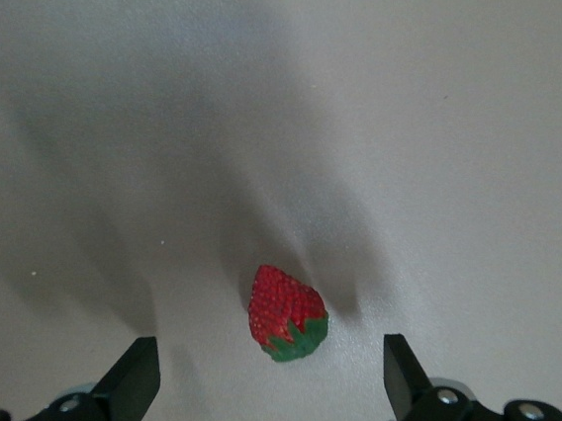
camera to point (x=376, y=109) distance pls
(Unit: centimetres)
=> Approximately 16.5 centimetres
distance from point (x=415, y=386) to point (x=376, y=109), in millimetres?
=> Approximately 111 millimetres
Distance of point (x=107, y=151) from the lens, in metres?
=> Approximately 0.161 metres
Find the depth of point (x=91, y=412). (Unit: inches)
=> Approximately 4.1 inches
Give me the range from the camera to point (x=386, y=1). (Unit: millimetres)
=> Approximately 161 millimetres
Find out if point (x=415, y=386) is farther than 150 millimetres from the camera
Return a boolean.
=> False
